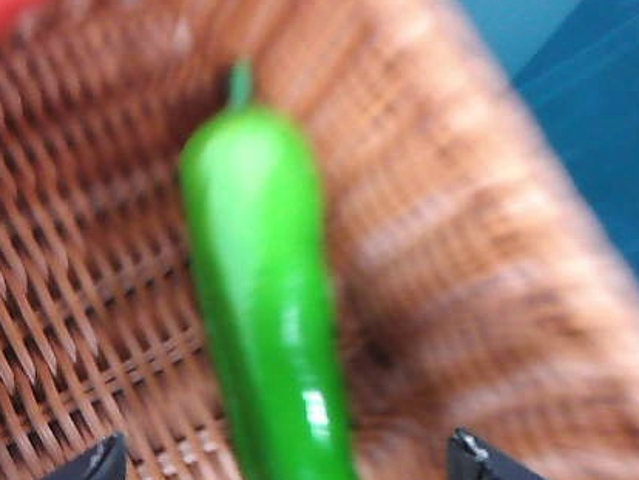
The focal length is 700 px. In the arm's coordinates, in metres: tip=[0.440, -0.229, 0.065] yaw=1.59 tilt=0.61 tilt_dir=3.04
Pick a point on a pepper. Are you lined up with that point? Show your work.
Pepper: at (280, 389)
Going straight down, the gripper lands at: (284, 458)
Offset right in the image ≈ -0.001 m
Offset up in the image ≈ 0.013 m
Image right, in the arm's axes = (cos(yaw), sin(yaw)) = (cos(1.59), sin(1.59)) = (-0.019, 1.000)
Image up, in the arm's axes = (-sin(yaw), cos(yaw)) = (-1.000, -0.019)
Move = offset right × image right + offset up × image up = -0.001 × (-0.019, 1.000) + 0.013 × (-1.000, -0.019) = (-0.013, -0.001) m
Goal = tip + move = (0.440, -0.229) + (-0.013, -0.001) = (0.427, -0.230) m
Length of the move = √((-0.013)² + (-0.001)²) = 0.013 m
Lined up (within 0.02 m)? 0.013 < 0.02, so yes
